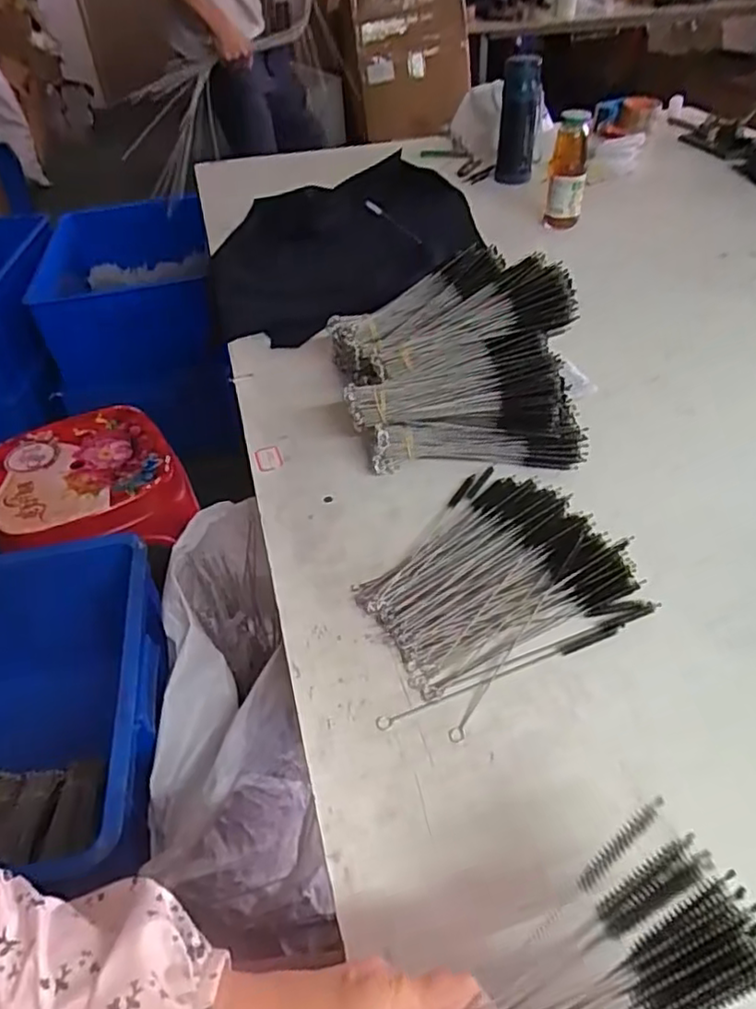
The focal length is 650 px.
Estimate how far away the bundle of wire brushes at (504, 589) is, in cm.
52.7
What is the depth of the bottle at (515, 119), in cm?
122.9
